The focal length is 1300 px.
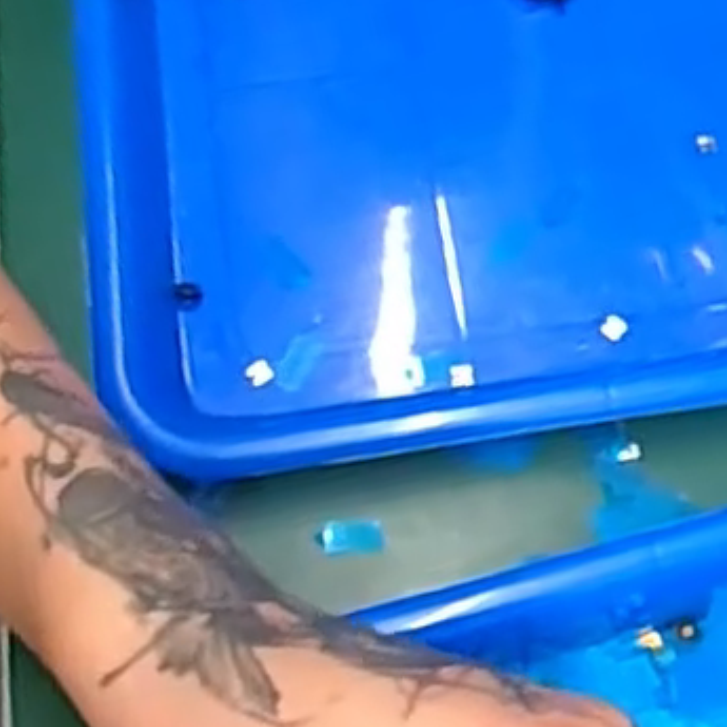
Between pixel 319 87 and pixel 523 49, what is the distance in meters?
0.064

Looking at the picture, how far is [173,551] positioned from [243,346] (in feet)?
0.369

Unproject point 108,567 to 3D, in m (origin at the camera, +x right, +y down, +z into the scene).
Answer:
(-0.047, 0.037, 0.246)

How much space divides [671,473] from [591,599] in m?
0.051

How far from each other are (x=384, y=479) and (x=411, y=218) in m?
0.075

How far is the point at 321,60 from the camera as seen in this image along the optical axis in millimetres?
386

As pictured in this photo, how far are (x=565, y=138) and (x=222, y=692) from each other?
210mm

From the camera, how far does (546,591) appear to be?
31.4cm

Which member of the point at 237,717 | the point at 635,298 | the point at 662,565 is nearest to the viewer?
the point at 237,717

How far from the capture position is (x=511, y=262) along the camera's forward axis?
1.189 ft

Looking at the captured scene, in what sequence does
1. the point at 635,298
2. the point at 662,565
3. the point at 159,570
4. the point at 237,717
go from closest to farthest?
the point at 237,717, the point at 159,570, the point at 662,565, the point at 635,298

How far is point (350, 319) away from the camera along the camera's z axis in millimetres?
359

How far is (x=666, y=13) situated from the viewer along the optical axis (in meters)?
0.395

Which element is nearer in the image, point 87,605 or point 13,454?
point 87,605

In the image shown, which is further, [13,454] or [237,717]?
[13,454]

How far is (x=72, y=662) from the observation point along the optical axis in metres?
0.240

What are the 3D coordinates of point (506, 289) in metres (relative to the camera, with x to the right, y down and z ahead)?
(0.040, -0.021, 0.360)

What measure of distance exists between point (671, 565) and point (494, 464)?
57mm

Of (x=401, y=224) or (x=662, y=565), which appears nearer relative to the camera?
(x=662, y=565)

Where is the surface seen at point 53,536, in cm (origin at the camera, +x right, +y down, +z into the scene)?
(-5.9, 3.2, 25.4)

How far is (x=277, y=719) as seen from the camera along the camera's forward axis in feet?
0.733

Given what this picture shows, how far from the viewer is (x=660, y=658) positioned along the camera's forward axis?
32.2 centimetres

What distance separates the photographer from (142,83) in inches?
15.24
